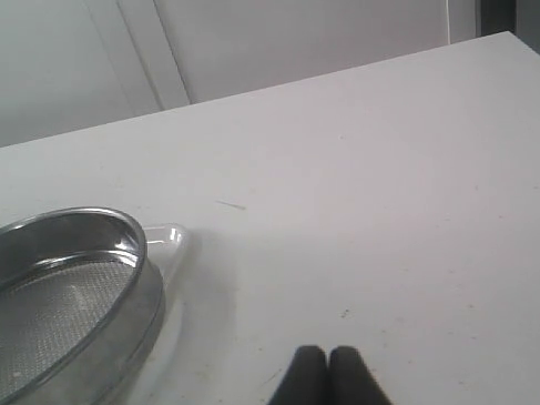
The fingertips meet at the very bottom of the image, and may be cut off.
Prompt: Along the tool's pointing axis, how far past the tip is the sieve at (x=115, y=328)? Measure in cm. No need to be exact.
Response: Around 17 centimeters to go.

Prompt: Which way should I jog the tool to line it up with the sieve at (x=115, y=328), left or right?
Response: Left, judging by the image.

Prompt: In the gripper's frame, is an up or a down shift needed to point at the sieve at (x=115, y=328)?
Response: It's down in the gripper's frame.

